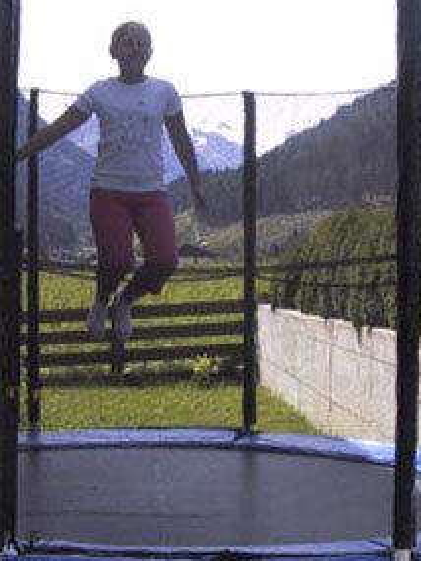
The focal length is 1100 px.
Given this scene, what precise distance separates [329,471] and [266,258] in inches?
38.1

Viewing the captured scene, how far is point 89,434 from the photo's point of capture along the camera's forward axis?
3667mm

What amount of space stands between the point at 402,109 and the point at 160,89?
1.01m

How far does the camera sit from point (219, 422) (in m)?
5.78

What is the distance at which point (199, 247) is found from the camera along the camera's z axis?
3484 mm

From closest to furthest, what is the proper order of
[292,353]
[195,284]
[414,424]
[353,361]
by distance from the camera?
[414,424], [195,284], [353,361], [292,353]

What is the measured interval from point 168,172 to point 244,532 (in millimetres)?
1006

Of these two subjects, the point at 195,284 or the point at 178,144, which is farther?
the point at 195,284

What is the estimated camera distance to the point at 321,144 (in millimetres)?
3409

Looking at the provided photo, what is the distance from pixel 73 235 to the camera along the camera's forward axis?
9.89ft

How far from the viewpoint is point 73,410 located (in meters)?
5.33

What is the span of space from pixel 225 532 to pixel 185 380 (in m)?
2.89

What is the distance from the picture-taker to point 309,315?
6179 mm

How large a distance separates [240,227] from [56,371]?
0.97 meters

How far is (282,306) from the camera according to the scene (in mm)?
6864

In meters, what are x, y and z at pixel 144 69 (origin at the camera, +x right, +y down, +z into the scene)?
(-0.16, -0.50, 2.63)

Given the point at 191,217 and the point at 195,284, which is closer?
the point at 191,217

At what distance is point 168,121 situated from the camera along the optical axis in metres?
2.78

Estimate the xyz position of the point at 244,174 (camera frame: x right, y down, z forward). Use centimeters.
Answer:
(11, -35, 372)

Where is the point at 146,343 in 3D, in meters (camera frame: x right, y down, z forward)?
(-0.29, 0.29, 4.98)

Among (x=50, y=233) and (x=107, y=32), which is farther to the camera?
(x=50, y=233)

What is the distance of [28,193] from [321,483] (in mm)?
1165

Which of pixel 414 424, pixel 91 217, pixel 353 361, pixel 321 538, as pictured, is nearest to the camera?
pixel 414 424
